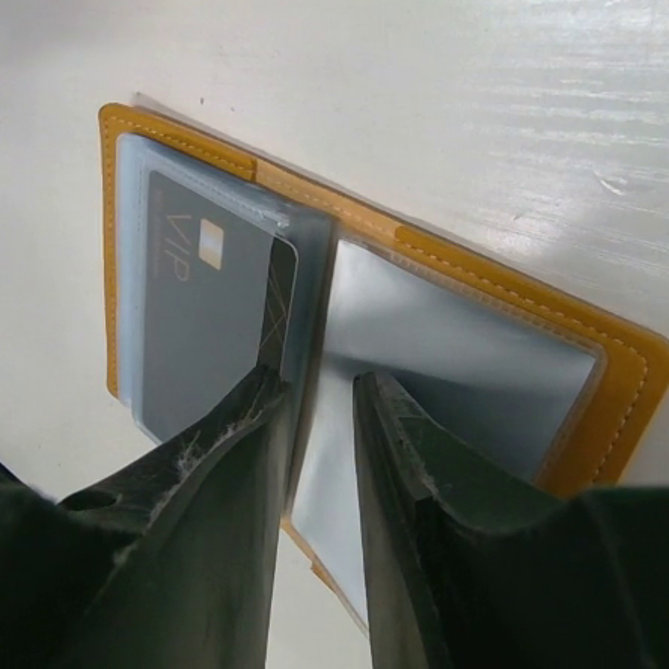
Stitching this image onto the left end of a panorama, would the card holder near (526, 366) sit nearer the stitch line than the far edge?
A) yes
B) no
A

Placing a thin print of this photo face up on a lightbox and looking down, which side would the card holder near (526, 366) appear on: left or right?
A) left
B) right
B

